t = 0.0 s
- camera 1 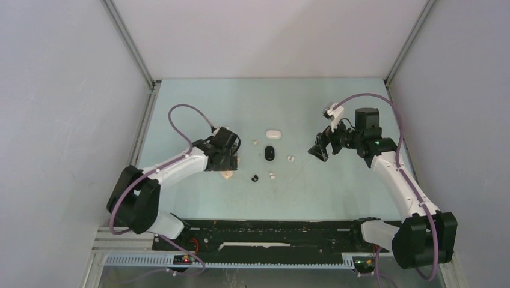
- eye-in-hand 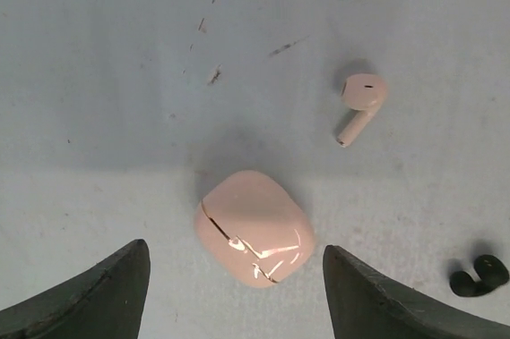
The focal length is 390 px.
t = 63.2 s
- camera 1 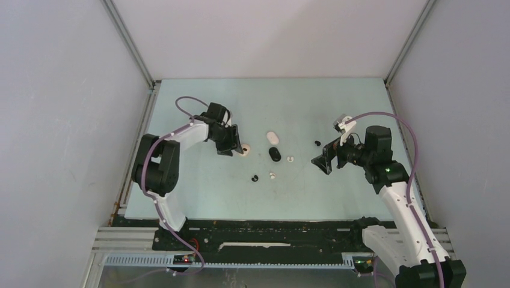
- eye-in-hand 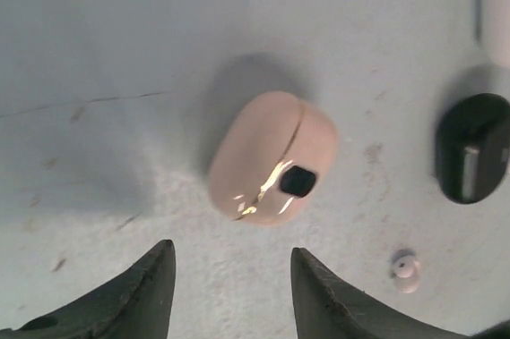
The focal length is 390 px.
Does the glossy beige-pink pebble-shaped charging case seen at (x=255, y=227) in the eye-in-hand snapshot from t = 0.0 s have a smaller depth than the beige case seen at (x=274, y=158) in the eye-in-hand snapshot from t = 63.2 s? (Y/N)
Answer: N
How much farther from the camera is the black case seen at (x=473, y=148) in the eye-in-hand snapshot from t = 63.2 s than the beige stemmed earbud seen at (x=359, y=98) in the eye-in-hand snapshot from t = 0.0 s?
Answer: 0.030 m
